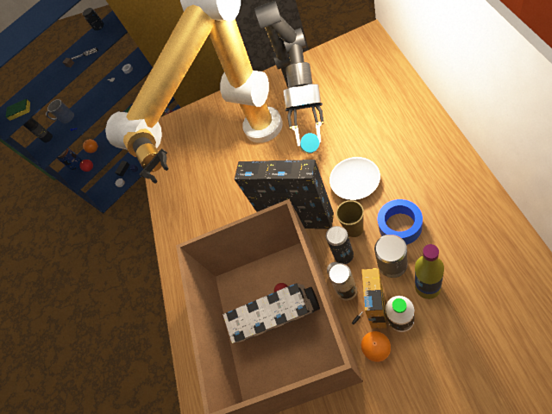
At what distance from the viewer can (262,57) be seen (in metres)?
2.659

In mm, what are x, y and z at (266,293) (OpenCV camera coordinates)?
(-24, 234, 1131)

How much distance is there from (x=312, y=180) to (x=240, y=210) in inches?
15.53

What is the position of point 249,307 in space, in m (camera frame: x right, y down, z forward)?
(-0.062, 0.235, 0.980)

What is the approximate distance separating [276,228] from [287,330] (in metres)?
0.261

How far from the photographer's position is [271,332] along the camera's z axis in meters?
1.077

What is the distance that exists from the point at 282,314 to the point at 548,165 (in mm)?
642

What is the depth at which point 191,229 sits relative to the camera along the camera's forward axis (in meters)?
1.304

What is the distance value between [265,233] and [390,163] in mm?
434

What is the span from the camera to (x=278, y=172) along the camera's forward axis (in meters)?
0.978

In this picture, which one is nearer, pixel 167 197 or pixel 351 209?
pixel 351 209

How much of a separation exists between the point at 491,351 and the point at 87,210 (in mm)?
2366

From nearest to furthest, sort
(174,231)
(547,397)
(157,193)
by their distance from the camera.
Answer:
(547,397) < (174,231) < (157,193)

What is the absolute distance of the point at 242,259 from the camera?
3.801 feet

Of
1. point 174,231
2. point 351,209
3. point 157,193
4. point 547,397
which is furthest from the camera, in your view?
point 157,193

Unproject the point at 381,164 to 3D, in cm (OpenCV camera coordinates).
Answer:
(31.0, -12.5, 122.5)

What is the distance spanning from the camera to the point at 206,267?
114.1 centimetres

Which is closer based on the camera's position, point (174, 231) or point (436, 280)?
point (436, 280)

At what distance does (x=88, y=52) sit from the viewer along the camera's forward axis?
2050mm

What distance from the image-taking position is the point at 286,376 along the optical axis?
3.330ft

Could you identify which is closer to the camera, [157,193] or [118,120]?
[118,120]

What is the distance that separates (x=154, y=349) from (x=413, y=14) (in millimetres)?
1788

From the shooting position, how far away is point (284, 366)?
3.373ft
